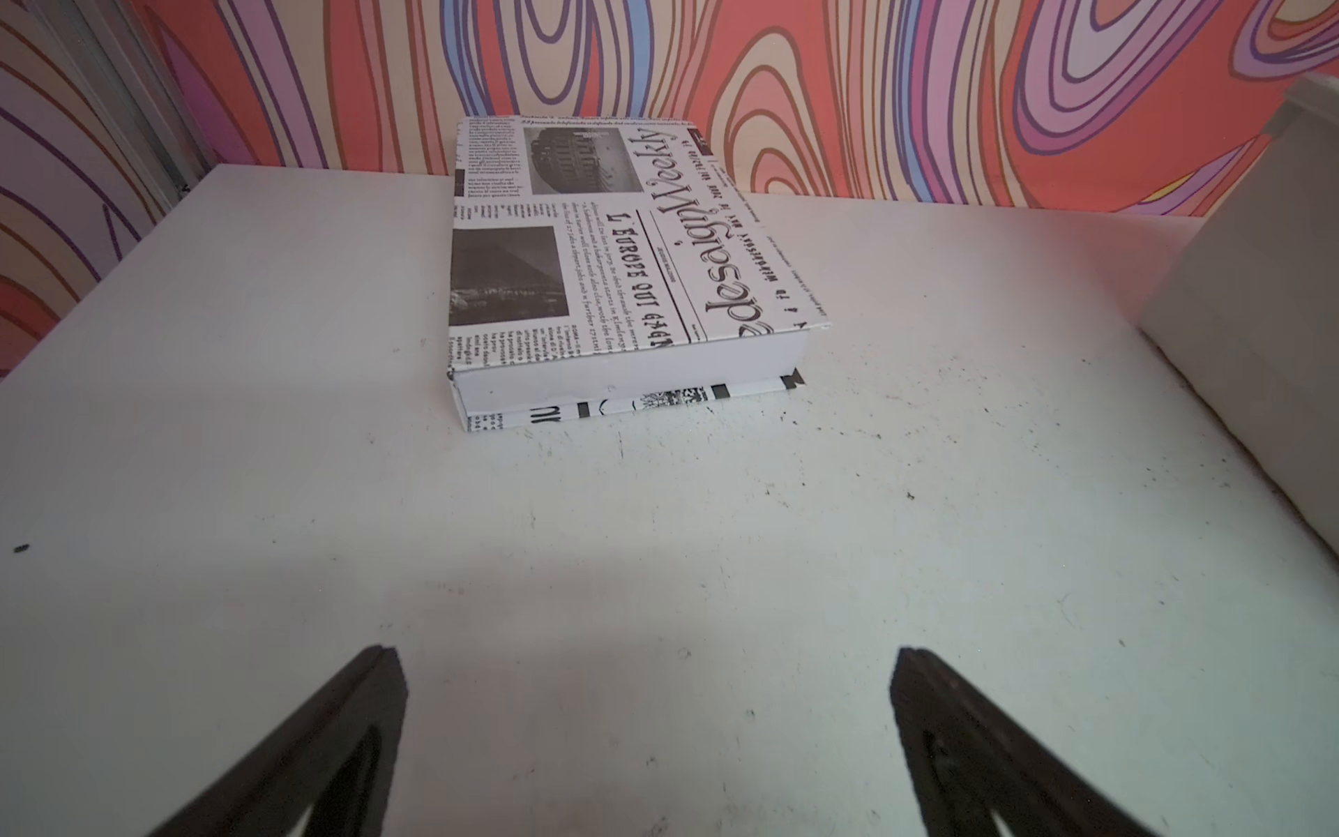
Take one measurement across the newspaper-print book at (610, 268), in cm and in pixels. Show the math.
Actual size ≈ 17.9 cm
Opposite edges: (450, 272), (790, 264)
Apparent size = √((790 - 450)² + (272 - 264)²) = 340 px
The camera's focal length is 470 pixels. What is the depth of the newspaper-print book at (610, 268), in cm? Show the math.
Depth = focal length · actual size / apparent size = 470 · 17.9 / 340 = 24.7 cm
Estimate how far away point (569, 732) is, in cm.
15.2
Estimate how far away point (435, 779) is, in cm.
14.1
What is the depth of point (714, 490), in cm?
21.5
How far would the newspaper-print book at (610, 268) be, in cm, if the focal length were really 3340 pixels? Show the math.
Depth = focal length · actual size / apparent size = 3340 · 17.9 / 340 = 175.8 cm
